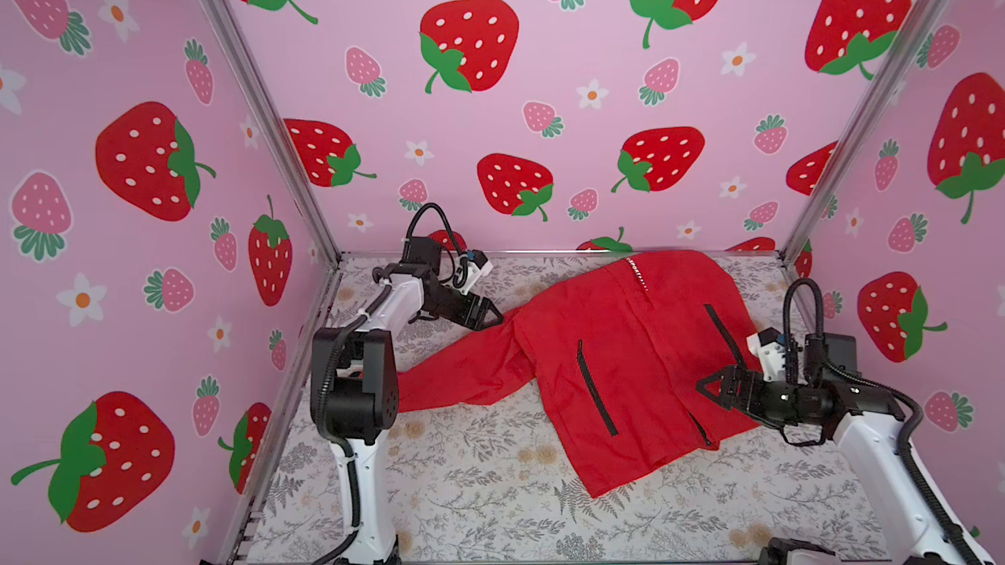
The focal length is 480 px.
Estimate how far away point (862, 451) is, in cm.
52.7
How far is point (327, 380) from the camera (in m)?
0.577
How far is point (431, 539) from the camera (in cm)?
80.9
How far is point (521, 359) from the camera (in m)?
0.960
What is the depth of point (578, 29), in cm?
85.8
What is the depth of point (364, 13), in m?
0.836
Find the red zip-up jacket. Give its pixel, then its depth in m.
(617, 354), 0.964 m
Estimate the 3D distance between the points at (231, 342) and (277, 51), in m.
0.533
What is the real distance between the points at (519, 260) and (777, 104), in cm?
74.1
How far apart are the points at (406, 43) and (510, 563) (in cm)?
93.2
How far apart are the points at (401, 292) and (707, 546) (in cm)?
65.1
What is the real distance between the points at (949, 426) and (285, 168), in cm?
132.9
